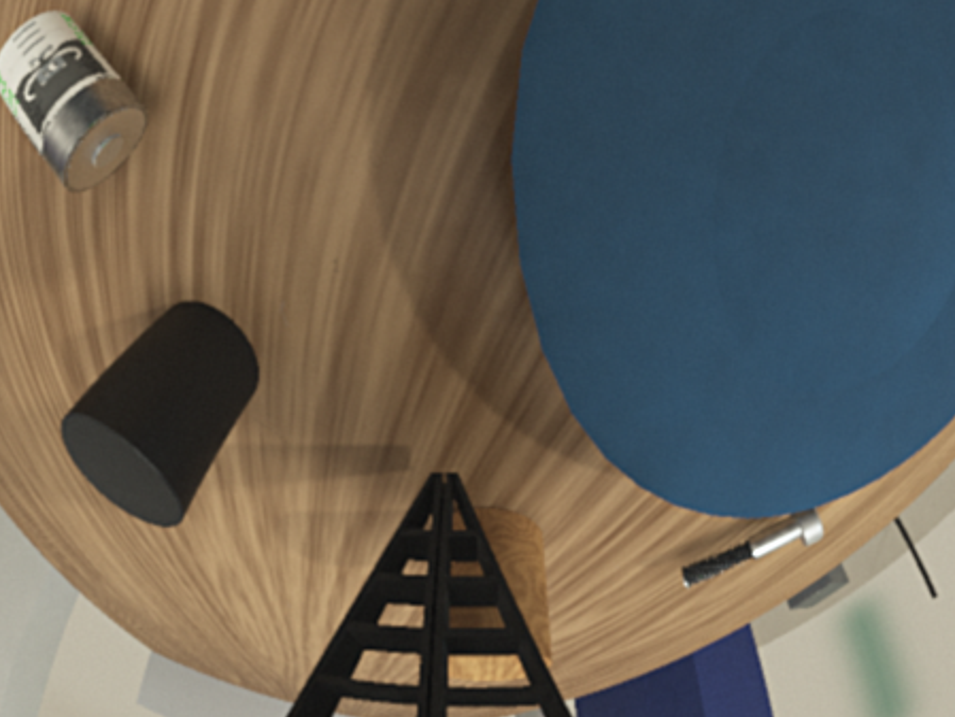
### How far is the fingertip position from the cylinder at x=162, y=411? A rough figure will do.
79 mm

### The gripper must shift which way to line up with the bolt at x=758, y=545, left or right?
right

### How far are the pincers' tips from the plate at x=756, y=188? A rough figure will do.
113 mm

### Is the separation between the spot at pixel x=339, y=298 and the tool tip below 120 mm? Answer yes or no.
yes

